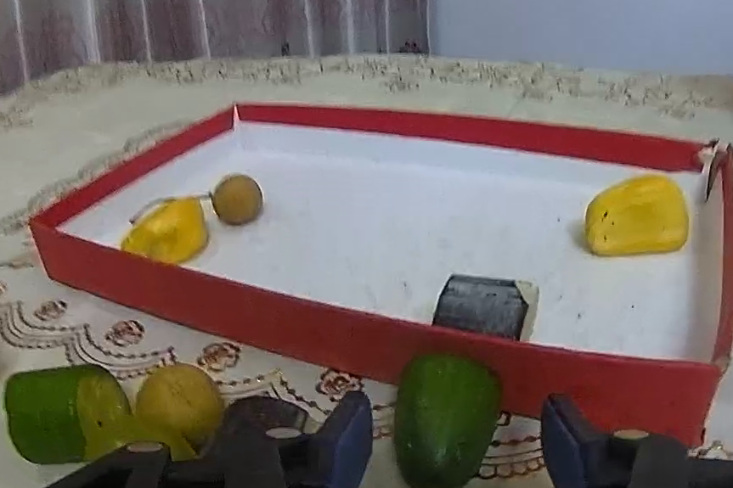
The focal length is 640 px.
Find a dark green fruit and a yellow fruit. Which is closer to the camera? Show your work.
Dark green fruit: pixel (448, 404), depth ≈ 17.7 cm
Yellow fruit: pixel (642, 213), depth ≈ 27.7 cm
Depths: 17.7 < 27.7
Closer: dark green fruit
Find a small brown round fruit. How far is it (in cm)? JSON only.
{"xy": [236, 198], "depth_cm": 31.2}
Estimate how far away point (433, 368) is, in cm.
18.6
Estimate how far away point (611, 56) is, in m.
1.17
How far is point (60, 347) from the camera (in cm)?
23.6
